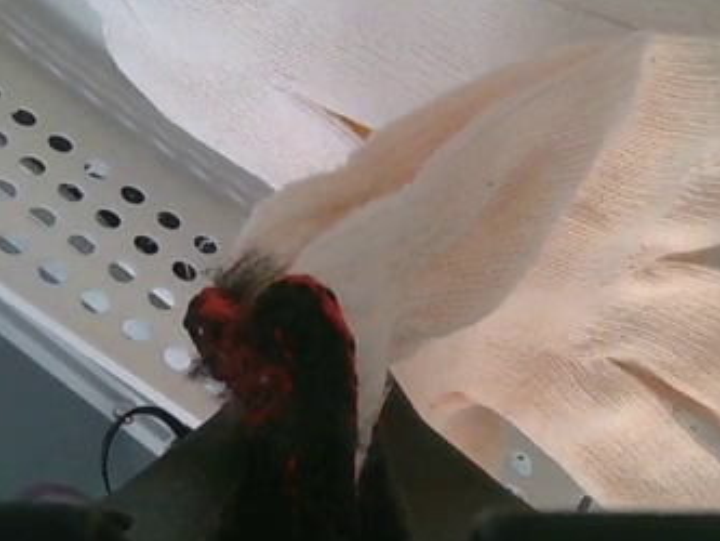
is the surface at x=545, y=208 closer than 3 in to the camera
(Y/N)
N

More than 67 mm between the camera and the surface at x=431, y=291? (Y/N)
Y

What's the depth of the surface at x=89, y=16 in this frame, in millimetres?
Looks like 276 mm.

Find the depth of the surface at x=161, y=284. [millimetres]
267 mm, roughly.

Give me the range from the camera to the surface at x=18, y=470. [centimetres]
Estimated at 42.7 cm.

